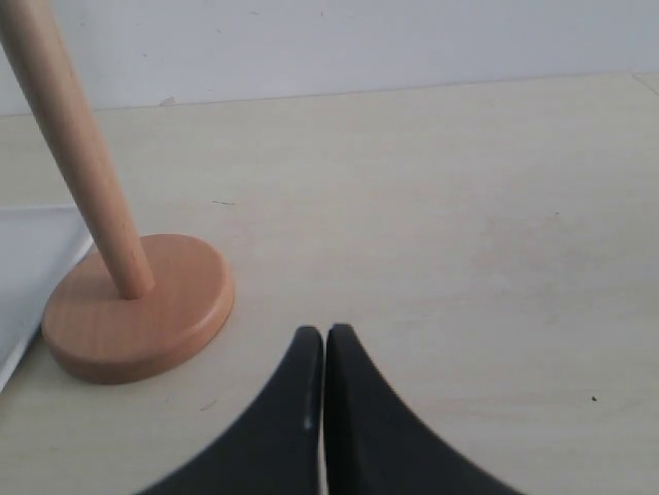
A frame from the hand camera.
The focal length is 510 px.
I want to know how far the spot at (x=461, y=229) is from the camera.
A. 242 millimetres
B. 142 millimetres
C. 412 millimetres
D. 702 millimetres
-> C
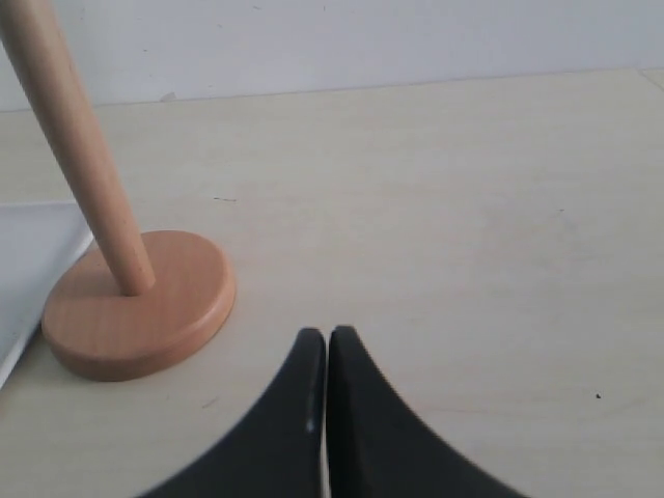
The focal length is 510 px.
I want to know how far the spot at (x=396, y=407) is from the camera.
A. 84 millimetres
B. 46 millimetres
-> A
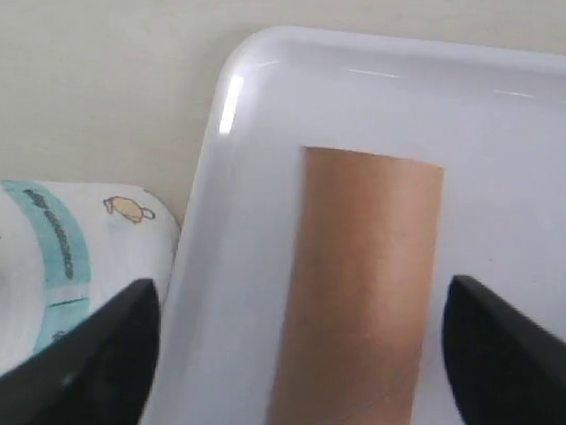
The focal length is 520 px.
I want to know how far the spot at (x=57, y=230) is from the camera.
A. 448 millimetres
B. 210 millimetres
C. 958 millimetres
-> B
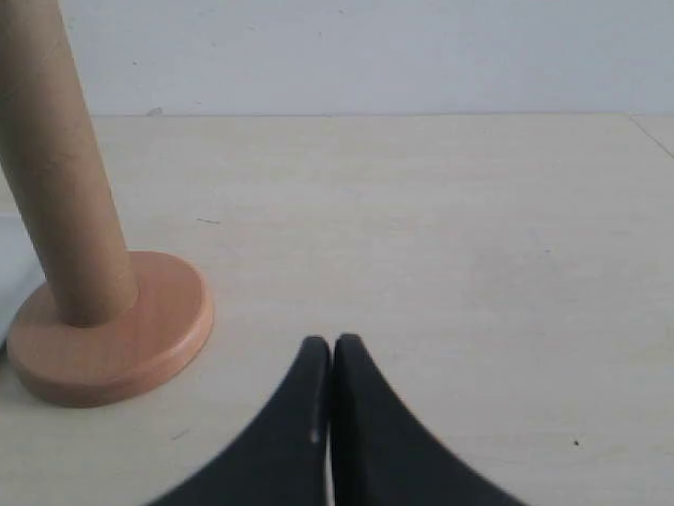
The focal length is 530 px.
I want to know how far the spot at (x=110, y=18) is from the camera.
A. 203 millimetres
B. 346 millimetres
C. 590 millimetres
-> C
